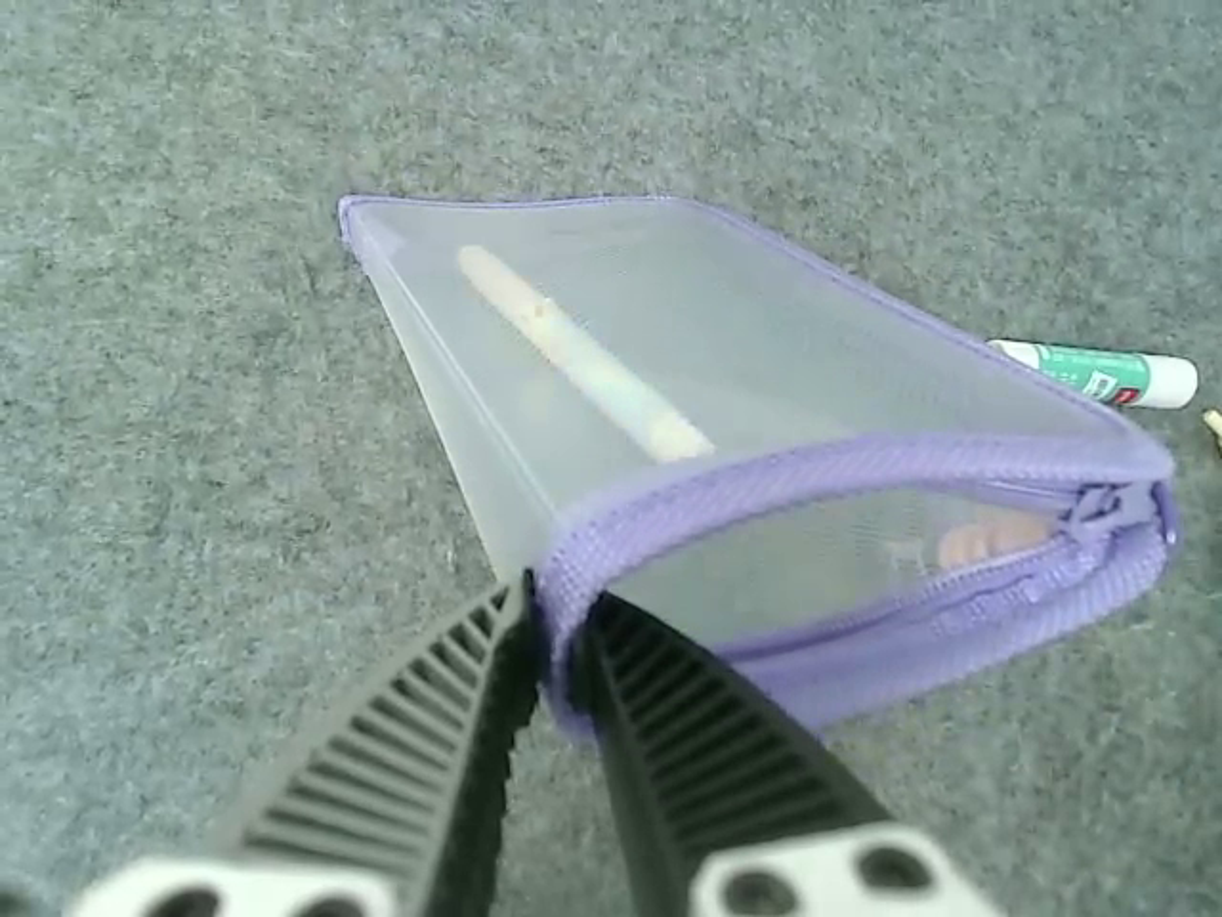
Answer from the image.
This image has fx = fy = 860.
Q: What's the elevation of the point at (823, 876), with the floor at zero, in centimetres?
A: 21.4
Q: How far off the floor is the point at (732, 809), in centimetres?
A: 20.2
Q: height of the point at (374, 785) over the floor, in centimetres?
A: 19.0
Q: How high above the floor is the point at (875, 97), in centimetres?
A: 0.0
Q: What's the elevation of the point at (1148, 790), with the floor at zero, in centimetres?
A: 0.0
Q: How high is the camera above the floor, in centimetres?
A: 28.6
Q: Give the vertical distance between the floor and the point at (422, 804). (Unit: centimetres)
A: 19.4
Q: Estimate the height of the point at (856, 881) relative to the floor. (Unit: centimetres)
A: 21.4
